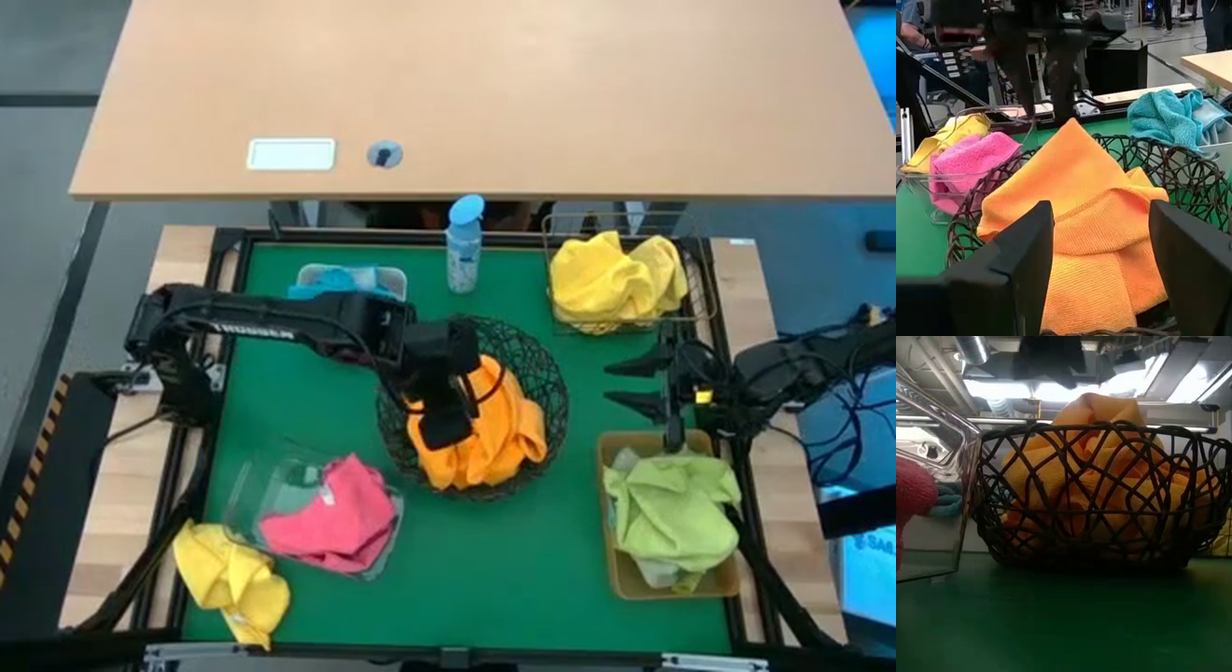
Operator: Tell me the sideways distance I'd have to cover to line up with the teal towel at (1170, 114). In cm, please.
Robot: Right by 14.9 centimetres.
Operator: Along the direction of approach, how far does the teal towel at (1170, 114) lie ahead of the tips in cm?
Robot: 39.3 centimetres.
